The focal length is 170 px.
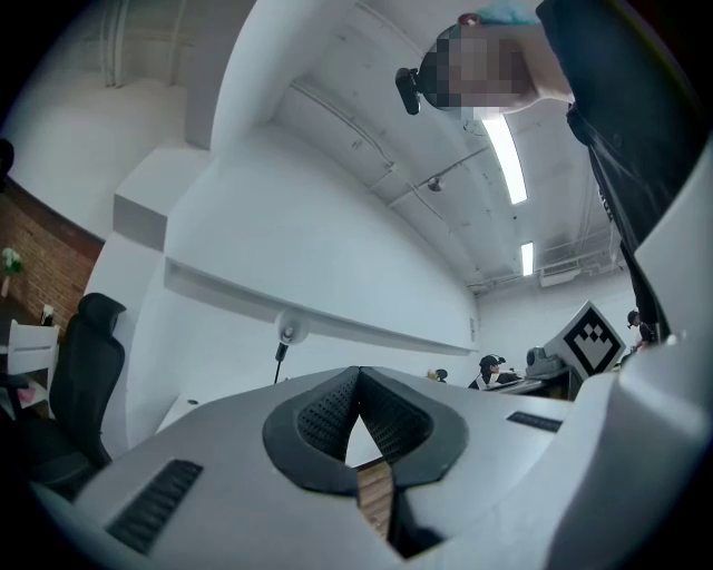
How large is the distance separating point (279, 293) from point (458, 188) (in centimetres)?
246.2

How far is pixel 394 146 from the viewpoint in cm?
154.3

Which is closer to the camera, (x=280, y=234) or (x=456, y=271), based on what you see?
(x=280, y=234)

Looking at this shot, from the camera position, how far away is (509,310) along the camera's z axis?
3.32m

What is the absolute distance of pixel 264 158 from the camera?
1110 millimetres

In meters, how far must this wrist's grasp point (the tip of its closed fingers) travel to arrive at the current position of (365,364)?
1.54

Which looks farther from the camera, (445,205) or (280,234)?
(445,205)

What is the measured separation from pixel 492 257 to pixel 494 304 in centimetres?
152.7

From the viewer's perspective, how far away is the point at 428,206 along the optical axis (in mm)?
1938

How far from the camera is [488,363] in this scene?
136.9 centimetres

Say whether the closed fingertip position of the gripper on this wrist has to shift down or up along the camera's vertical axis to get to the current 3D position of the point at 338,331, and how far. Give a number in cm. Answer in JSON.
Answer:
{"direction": "down", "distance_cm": 34.6}

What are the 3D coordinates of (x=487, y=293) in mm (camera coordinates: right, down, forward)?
(3504, 249, 3912)

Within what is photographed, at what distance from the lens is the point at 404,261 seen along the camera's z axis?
205.4cm

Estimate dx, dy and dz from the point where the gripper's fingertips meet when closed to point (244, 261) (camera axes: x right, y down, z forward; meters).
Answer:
(-0.695, -0.194, 0.790)

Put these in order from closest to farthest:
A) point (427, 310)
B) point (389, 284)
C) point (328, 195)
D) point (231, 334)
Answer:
1. point (231, 334)
2. point (328, 195)
3. point (389, 284)
4. point (427, 310)

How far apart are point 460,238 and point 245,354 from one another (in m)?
3.35

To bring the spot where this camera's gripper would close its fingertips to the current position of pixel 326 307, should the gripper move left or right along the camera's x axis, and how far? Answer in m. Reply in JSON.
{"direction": "left", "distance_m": 0.235}

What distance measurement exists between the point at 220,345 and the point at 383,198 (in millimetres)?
2272

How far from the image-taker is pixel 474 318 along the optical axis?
3585 mm

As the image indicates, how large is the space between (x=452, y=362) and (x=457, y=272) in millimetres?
1864

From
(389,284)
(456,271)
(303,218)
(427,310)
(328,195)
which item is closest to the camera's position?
(303,218)

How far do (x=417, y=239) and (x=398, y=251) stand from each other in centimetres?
65.0

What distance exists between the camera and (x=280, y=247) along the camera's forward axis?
1.07 metres

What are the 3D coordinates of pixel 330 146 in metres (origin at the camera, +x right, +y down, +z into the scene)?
(-0.302, -1.494, 1.506)

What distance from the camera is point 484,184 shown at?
1734mm

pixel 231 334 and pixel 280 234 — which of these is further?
pixel 280 234

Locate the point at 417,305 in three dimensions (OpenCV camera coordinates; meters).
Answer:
(0.728, 0.265, 2.003)
